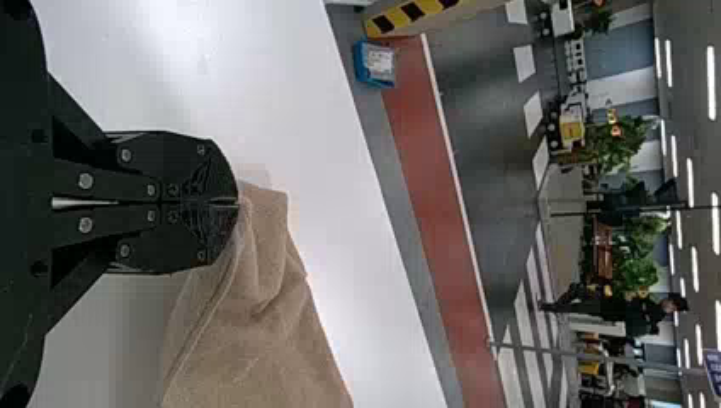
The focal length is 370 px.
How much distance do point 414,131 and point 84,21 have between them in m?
2.377

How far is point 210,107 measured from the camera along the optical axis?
1.248ft

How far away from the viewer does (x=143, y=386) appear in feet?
1.009

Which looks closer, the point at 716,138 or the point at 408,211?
the point at 408,211

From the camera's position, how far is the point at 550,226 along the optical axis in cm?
658.6

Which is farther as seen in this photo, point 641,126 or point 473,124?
point 641,126

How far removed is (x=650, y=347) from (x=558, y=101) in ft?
23.310

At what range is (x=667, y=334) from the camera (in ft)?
31.773

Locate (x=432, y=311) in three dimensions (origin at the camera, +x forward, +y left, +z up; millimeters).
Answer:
(2538, -497, -756)

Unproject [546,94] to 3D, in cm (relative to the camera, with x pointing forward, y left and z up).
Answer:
(852.8, -433.3, 252.3)

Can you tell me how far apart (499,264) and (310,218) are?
3904mm

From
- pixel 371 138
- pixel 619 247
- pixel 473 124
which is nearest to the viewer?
pixel 371 138

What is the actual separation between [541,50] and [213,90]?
9822mm

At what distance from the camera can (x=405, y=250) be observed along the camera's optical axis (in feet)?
7.549

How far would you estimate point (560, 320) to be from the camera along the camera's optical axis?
6.818 meters

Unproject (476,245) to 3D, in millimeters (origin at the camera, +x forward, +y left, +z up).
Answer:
(3451, -1090, -405)

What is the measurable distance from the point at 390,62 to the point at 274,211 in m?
1.861

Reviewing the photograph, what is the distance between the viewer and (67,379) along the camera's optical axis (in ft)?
0.880

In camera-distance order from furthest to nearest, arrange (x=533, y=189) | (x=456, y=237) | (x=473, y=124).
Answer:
(x=533, y=189), (x=473, y=124), (x=456, y=237)

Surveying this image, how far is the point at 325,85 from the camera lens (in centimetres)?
51.8

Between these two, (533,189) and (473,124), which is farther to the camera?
(533,189)

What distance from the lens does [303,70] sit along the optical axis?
0.487 metres

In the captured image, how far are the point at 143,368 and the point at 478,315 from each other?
3.379 metres
